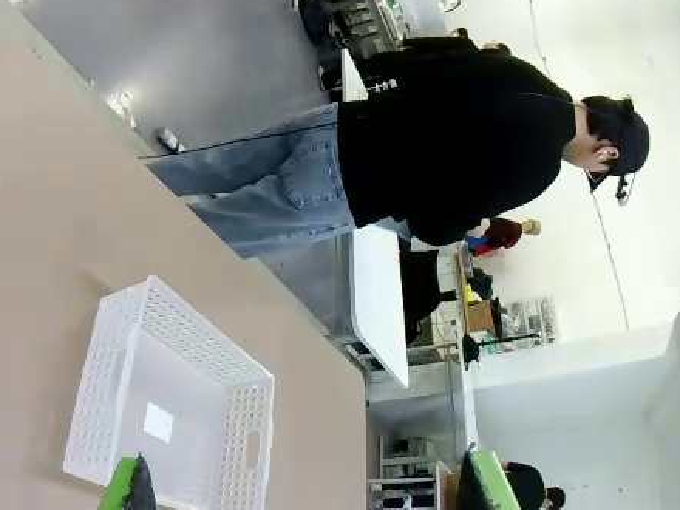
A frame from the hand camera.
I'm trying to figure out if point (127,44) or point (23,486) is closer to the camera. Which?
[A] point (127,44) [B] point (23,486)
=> B
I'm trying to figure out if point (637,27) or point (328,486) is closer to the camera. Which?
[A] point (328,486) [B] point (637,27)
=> A
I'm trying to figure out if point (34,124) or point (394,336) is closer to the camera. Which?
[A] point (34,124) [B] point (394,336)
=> A
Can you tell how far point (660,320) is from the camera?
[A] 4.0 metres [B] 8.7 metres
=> A
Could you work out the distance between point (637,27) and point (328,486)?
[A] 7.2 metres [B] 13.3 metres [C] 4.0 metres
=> C
